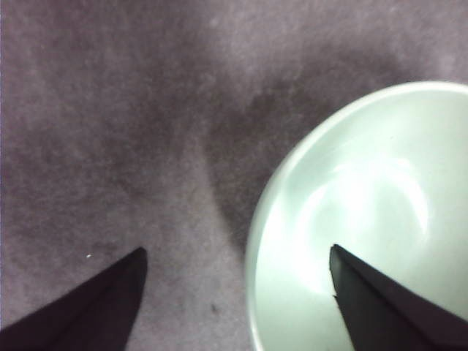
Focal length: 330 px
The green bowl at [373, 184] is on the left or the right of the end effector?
right
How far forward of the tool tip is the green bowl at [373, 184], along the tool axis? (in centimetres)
4.5 centimetres
